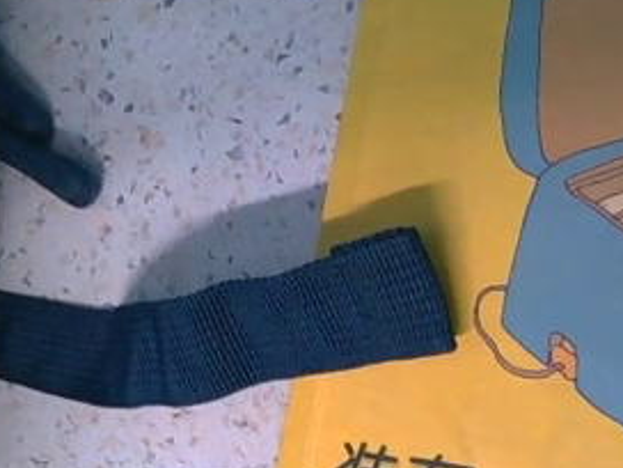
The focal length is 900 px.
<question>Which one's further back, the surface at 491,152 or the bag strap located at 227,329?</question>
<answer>the bag strap located at 227,329</answer>
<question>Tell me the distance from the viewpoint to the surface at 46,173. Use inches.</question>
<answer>9.0 in</answer>
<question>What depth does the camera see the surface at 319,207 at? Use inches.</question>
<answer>7.7 in</answer>
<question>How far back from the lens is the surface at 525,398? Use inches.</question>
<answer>6.3 in</answer>
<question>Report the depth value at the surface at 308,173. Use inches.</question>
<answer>7.8 in</answer>
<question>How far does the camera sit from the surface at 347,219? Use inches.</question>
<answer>7.0 in</answer>
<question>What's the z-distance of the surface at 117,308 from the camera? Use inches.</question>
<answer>8.8 in</answer>
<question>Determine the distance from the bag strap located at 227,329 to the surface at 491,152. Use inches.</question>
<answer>2.7 in</answer>
